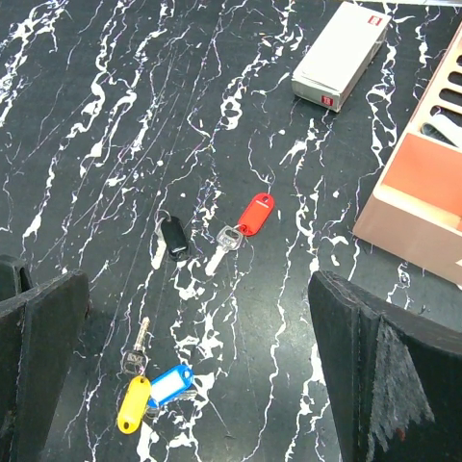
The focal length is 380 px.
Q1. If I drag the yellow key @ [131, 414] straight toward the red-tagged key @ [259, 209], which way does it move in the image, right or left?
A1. right

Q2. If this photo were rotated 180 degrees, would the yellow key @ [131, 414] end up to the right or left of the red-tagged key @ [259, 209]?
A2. right

